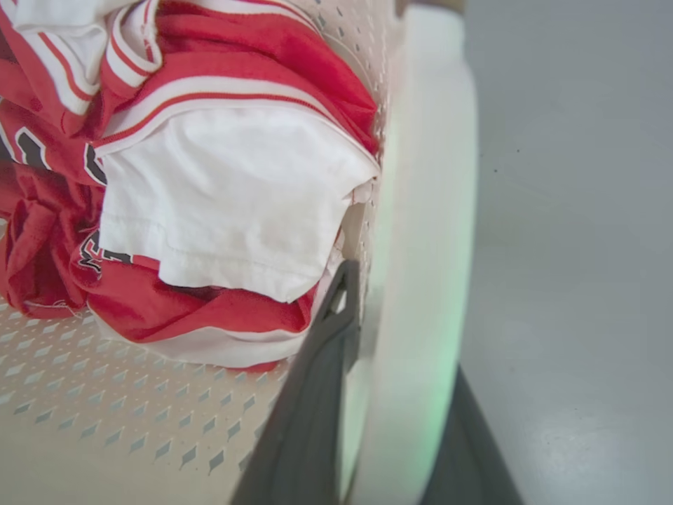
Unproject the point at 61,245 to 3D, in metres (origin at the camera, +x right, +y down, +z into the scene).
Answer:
(-0.176, -0.004, 0.232)

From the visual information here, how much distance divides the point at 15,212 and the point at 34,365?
0.100 metres

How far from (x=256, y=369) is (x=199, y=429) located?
4.2cm

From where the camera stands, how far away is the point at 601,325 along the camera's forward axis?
0.219 metres

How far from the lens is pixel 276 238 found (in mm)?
191

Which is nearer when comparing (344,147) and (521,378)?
(344,147)

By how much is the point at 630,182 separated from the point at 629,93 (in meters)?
0.051

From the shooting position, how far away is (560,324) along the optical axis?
0.735 feet

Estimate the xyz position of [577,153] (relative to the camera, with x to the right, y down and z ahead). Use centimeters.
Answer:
(14.2, -5.9, 19.1)

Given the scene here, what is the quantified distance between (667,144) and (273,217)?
0.231m

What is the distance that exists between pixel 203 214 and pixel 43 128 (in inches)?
4.65

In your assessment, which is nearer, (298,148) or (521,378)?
(298,148)

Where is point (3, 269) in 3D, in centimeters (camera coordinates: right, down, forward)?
(-21.4, 1.1, 23.3)

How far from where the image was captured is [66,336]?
224 mm

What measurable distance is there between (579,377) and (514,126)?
18.4 centimetres

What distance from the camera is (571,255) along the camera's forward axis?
0.209m

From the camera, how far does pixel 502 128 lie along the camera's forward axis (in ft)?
0.642

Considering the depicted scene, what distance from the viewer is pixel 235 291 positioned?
20.6cm

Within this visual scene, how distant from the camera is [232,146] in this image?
176 millimetres

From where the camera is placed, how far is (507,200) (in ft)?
0.681
